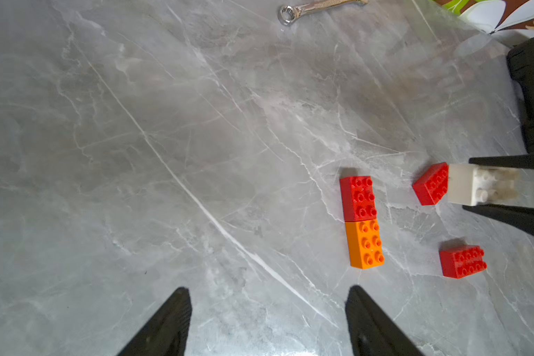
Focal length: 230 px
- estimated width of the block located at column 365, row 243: 3.8 cm
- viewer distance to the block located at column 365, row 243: 25.7 cm
